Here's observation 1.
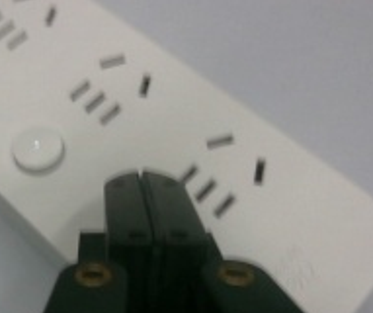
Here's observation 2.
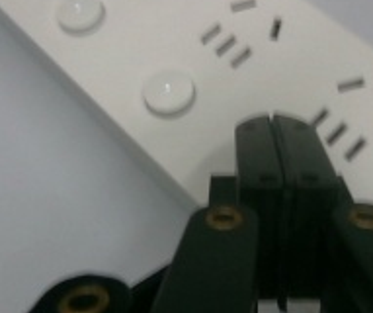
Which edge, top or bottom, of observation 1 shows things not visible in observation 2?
top

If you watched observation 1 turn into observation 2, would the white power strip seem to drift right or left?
right

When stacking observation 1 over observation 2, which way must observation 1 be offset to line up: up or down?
up

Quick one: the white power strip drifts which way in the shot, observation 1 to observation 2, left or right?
right

